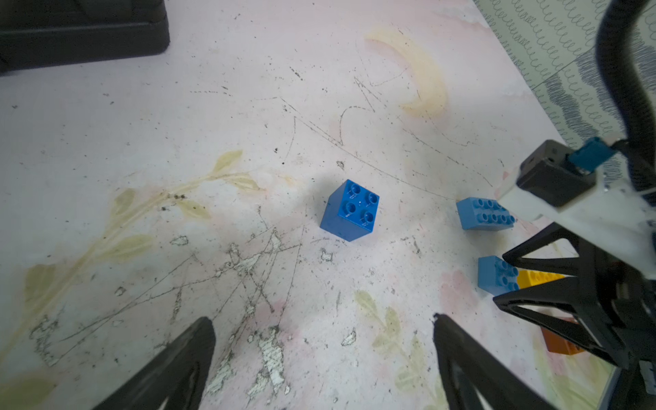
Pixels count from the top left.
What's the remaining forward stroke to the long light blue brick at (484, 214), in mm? 162 millimeters
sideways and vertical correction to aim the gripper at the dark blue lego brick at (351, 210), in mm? right 21 millimeters and up 1 millimeter
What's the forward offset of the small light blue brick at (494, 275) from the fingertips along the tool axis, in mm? 118 millimeters
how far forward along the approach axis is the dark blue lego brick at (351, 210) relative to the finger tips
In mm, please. 91 millimeters
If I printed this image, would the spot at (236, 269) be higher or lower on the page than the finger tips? higher
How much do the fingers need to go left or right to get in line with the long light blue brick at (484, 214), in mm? right 181 millimeters
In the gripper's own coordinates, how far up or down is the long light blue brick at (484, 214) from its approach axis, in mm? down 43 millimeters
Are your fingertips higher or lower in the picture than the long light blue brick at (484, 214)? lower
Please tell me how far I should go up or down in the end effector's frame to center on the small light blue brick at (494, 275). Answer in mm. down 87 millimeters
